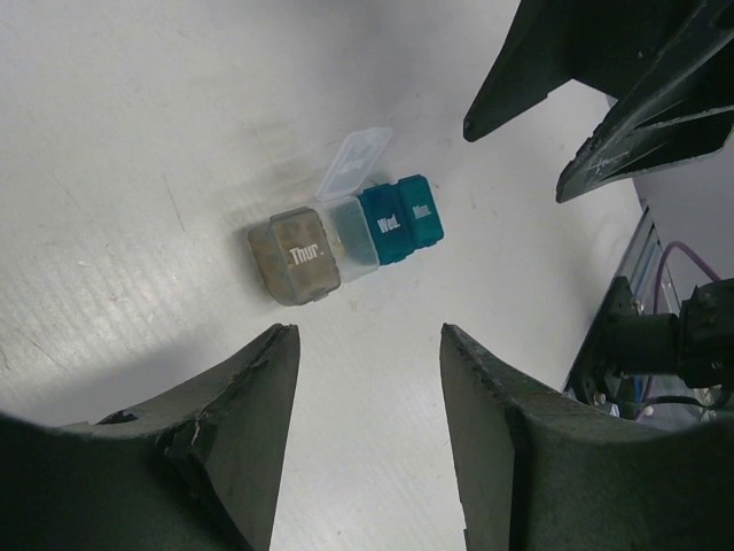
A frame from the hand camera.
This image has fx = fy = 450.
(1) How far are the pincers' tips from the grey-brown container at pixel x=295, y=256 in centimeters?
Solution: Approximately 6 centimeters.
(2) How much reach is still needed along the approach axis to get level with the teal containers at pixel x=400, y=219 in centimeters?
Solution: 10 centimeters forward.
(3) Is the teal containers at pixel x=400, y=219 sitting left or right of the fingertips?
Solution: Going by the photo, right.
